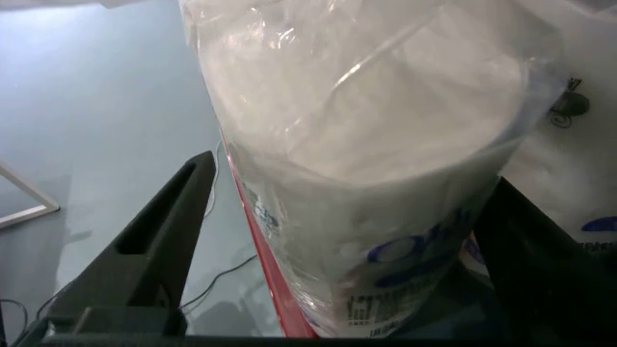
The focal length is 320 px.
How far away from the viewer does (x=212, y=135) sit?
1502 mm

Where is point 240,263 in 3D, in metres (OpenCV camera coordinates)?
(-0.254, 0.345, 1.186)

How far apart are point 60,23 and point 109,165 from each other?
145.1cm

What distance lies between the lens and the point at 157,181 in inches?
53.24

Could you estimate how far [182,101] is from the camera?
1642mm

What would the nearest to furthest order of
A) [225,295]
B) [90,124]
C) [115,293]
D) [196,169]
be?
[115,293]
[196,169]
[225,295]
[90,124]

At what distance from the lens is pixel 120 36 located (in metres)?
2.00

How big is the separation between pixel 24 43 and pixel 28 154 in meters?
1.04

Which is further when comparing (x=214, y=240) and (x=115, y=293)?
(x=214, y=240)

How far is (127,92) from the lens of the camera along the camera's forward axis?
5.562ft

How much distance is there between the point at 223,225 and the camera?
130.2 centimetres

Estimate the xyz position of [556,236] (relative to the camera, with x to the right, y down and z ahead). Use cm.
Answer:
(6.2, 1.6, 7.8)

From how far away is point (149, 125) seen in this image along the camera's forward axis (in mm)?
1550

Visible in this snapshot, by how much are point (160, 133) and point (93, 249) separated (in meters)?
0.59

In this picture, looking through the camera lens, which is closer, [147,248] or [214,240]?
[147,248]

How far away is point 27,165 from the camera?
1.45 meters

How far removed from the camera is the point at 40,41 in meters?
2.02

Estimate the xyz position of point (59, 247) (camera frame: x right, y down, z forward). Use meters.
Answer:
(-0.970, 0.293, 1.212)

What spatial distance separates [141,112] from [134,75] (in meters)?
0.31

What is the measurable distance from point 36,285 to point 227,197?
0.75 m

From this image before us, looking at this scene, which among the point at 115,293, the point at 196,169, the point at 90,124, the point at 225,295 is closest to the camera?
the point at 115,293

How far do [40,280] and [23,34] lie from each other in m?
1.86

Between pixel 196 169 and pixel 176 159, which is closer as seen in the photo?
pixel 196 169
